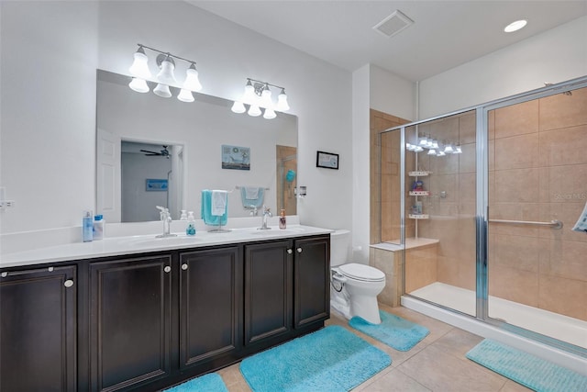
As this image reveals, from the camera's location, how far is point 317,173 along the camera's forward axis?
2711 millimetres

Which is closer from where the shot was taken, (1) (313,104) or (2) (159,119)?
(2) (159,119)

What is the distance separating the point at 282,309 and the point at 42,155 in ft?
5.77

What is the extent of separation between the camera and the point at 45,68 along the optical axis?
1357 mm

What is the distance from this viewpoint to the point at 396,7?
2.01m

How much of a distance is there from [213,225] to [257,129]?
0.96 metres

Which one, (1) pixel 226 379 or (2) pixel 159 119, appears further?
(2) pixel 159 119

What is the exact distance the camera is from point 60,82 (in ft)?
4.72

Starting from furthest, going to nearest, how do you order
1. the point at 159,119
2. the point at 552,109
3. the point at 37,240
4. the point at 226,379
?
the point at 552,109, the point at 159,119, the point at 226,379, the point at 37,240

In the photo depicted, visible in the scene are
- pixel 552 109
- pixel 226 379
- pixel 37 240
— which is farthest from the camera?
pixel 552 109

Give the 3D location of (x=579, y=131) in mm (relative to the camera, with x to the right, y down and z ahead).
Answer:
(2451, -551, 2127)

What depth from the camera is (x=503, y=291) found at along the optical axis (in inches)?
98.2

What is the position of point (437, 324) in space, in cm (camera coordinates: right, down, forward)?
(131, 117, 226)

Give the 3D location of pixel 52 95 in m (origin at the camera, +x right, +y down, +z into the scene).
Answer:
(-1.35, -0.56, 1.39)

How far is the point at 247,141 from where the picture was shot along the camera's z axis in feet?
7.42

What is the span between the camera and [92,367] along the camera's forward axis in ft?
4.00

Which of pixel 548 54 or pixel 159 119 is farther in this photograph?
pixel 548 54

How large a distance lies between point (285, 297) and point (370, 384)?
2.46 feet

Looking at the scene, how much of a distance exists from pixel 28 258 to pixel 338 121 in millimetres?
2737

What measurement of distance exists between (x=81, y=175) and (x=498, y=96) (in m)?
3.74

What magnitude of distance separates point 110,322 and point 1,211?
722mm

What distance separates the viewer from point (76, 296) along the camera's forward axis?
119cm

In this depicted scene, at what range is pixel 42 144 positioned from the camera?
134 cm
